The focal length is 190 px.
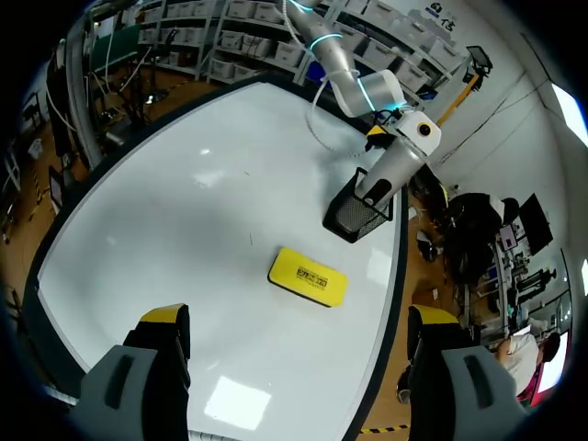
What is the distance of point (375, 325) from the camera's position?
0.917 feet

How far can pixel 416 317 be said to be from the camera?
71mm

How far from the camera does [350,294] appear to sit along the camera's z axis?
294 mm

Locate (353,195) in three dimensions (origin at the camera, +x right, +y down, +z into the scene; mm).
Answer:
(76, -41, 262)

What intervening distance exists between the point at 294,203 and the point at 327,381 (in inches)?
11.74

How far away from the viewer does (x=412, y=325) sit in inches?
2.87

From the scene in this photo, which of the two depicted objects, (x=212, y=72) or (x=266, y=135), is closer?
(x=266, y=135)

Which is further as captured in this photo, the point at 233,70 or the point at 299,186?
the point at 233,70

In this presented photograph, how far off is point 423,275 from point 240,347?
185.7 cm

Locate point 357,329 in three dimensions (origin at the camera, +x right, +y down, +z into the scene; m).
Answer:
(0.094, 0.167, 0.267)

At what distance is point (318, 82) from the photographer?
1464mm

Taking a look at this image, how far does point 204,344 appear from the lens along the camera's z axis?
186 mm

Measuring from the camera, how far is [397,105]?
1.173 feet

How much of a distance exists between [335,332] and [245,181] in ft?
0.942

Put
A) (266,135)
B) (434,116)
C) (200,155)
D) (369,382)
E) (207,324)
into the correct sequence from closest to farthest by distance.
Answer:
(207,324) < (369,382) < (200,155) < (266,135) < (434,116)

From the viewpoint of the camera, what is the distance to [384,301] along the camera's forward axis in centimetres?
30.9

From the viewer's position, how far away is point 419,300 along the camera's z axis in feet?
4.167

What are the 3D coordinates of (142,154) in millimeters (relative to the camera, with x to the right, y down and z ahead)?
(-302, -135, 267)

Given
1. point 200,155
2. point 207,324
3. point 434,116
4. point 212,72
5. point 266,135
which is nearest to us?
point 207,324

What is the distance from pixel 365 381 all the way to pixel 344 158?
19.39 inches

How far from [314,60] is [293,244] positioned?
1.848 m

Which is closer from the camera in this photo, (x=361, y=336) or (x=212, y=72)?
(x=361, y=336)

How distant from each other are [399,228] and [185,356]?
46.8 cm
